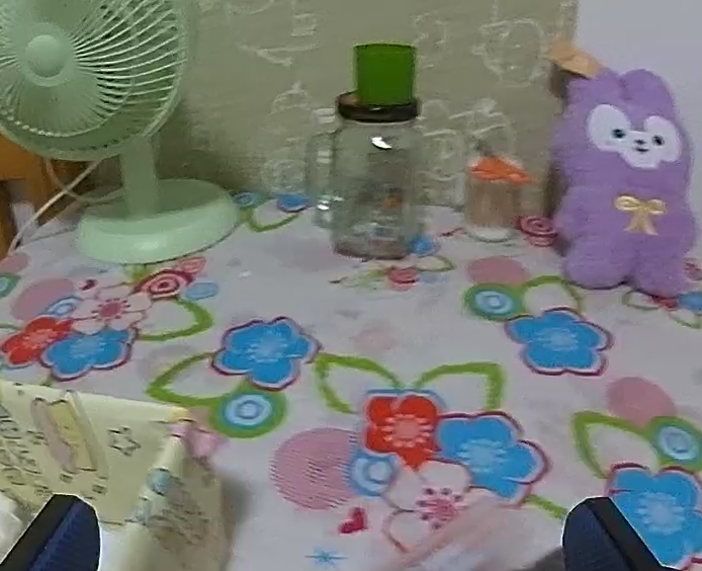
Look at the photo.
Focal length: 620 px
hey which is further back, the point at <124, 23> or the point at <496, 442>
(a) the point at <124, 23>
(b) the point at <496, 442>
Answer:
(a) the point at <124, 23>
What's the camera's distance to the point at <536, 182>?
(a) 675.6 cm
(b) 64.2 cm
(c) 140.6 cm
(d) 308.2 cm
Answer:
(b) 64.2 cm
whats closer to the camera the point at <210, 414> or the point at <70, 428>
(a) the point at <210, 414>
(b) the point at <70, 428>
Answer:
(b) the point at <70, 428>
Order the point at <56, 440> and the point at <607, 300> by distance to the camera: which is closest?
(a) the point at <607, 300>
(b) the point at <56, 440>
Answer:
(b) the point at <56, 440>
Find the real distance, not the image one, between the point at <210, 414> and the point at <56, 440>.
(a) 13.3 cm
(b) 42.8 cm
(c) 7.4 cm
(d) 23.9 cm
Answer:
(a) 13.3 cm
